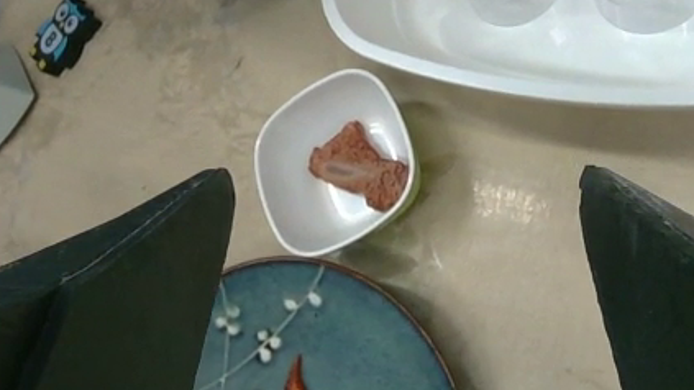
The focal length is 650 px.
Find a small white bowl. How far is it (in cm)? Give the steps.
Position in the image: (317, 218)
Edges: (299, 96), (368, 234)
Span in pixels = √((368 − 299)² + (234 − 96)²) = 154 px
True span ≈ 9.9 cm
Depth = focal length × true span ÷ span in pixels = 650 × 9.9 ÷ 154 = 41.8 cm
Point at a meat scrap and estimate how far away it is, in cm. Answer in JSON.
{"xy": [347, 161], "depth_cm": 40.9}
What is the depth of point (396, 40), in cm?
40.2
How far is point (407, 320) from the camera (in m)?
0.35
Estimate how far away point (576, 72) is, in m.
0.38
